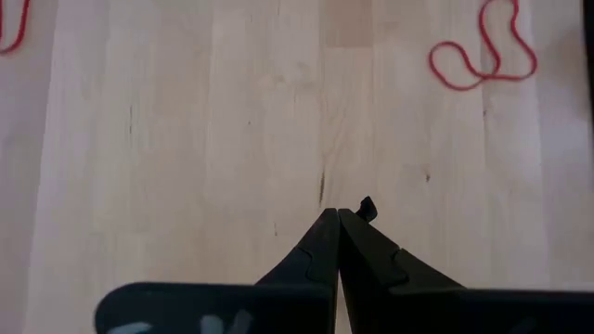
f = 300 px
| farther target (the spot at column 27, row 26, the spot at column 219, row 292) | the spot at column 27, row 26 |
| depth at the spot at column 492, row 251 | 24.2 centimeters |
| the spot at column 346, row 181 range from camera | 24.8 centimeters |
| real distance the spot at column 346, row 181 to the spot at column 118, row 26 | 24.2 centimeters |
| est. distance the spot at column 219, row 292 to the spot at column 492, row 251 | 27.0 centimeters |
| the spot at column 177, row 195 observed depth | 24.7 centimeters |
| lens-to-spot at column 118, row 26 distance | 26.3 centimeters |
